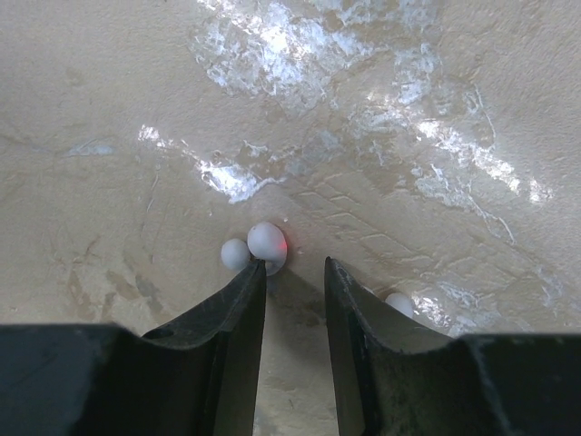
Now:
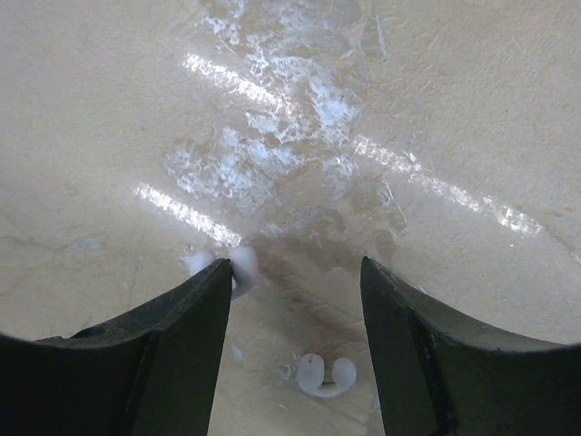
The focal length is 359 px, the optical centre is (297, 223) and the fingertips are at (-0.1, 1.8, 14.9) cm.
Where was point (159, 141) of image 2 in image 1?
[185, 17]
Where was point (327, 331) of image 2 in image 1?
[379, 266]
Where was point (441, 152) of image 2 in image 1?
[555, 45]
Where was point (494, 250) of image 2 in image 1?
out of view
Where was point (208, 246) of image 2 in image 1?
[242, 156]
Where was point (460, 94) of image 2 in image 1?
out of view
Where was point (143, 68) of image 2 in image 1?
out of view
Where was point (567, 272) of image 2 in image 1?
out of view
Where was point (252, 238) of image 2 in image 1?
[298, 148]
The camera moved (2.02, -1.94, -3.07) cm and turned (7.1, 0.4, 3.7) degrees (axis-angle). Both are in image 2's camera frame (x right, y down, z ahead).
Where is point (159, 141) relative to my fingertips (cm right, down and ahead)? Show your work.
Match in image 1: (185, 17)
Lens distortion: small
Without the rotation = (185, 17) rotated by (-7.1, -0.4, -3.7) degrees = (178, 79)
Parallax in y = 79 − 141 = -62 px
Pixels from centre = 79 − 223 = -144 px
Depth = (focal length × move down − pixels from centre × move ahead) / parallax = (359 × (-1.94) − (-144) × (-3.07)) / (-62) = (-696.46 − 442.08) / (-62) = -1138.54 / (-62) = 18.4 cm
Right of the camera ≈ -7.2 cm
Down from the camera ≈ -4.3 cm
Offset = (right, down, depth) − fingertips = (-7.2, -4.3, 18.4) − (-0.1, 1.8, 14.9) = (-7.1, -6.1, 3.5) cm
If I closed now, would that point be between the fingertips? no
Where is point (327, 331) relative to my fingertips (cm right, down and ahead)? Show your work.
Match in image 1: (379, 266)
Lens distortion: small
Without the rotation = (379, 266) rotated by (-7.1, -0.4, -3.7) degrees = (382, 306)
Parallax in x = 382 − 327 = 55 px
Pixels from centre = 382 − 297 = 85 px
Depth = (focal length × move right − pixels from centre × move ahead) / parallax = (359 × 2.02 − 85 × (-3.07)) / 55 = (725.18 − (-260.95)) / 55 = 986.13 / 55 = 17.9 cm
Right of the camera = (x − centre x) × depth / focal length = (327 − 297) × 17.9 / 359 = 1.5 cm
Down from the camera = (y − centre y) × depth / focal length = (331 − 223) × 17.9 / 359 = 5.4 cm
Offset = (right, down, depth) − fingertips = (1.5, 5.4, 17.9) − (-0.1, 1.8, 14.9) = (1.6, 3.6, 3.0) cm
If I closed now, would that point be between the fingertips? no
